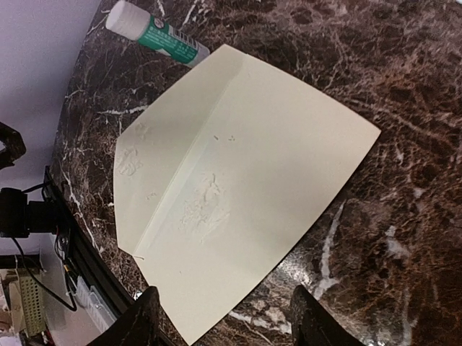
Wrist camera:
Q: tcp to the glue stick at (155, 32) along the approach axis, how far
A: 118mm.
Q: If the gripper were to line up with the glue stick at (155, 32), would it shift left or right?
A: Left.
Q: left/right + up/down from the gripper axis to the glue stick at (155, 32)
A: Left 50mm; up 112mm.
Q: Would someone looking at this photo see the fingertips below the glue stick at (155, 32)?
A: Yes.
